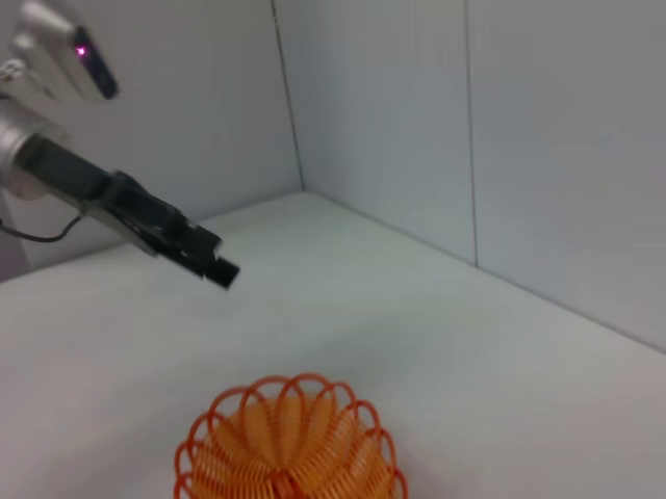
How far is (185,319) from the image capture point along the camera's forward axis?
67.5cm

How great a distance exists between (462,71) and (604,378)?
12.21 inches

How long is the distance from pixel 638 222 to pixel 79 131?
0.708 m

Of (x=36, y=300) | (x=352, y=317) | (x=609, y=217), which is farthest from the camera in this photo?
(x=36, y=300)

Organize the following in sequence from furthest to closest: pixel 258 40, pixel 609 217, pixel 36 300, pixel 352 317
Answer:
1. pixel 258 40
2. pixel 36 300
3. pixel 352 317
4. pixel 609 217

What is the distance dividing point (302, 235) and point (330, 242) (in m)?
0.055

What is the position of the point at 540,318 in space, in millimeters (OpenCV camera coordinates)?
(182, 62, 575)

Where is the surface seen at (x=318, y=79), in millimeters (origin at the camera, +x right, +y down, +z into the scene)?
(-29, -240, 881)

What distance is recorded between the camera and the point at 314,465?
42.0 centimetres

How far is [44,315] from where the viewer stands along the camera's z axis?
2.418ft

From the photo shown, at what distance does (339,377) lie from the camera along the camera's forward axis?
0.538m

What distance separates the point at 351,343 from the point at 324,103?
42.6 cm

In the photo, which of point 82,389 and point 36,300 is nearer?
point 82,389

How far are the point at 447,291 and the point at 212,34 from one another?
1.731ft

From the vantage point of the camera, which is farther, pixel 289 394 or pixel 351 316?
pixel 351 316

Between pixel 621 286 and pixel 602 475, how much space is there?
0.177 meters

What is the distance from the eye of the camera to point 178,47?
0.893 m

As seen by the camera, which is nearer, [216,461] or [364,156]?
[216,461]

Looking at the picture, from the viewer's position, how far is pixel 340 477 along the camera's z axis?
15.87 inches

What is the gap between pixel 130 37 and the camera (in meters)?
0.860

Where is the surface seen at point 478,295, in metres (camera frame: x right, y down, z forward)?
(0.138, 0.045, 0.630)

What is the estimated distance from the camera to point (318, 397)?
444 millimetres

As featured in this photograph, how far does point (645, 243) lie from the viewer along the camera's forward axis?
1.597ft
